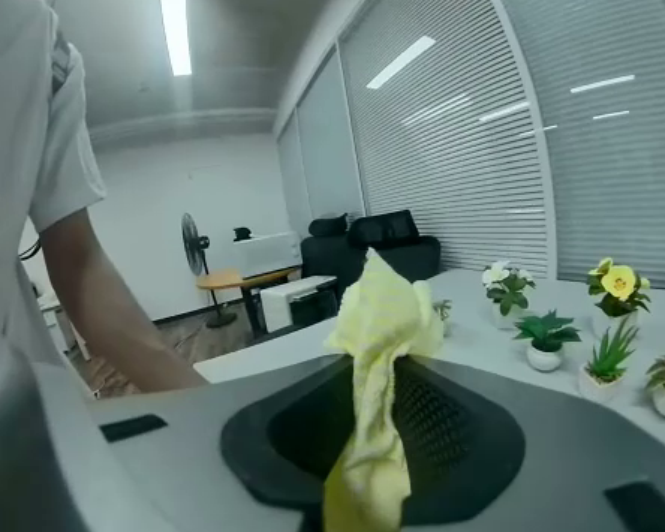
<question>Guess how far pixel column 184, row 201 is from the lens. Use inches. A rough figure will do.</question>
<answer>Depth: 117 inches.</answer>
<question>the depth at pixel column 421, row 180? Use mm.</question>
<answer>Estimated at 977 millimeters.</answer>
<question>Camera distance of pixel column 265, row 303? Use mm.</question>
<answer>It's roughly 1275 millimeters from the lens.</answer>
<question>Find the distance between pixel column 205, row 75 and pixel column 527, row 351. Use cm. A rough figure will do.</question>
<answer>The distance is about 366 centimeters.</answer>
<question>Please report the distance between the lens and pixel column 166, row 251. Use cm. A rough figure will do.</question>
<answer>It's 297 centimeters away.</answer>
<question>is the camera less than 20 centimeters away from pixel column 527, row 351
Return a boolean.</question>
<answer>False</answer>
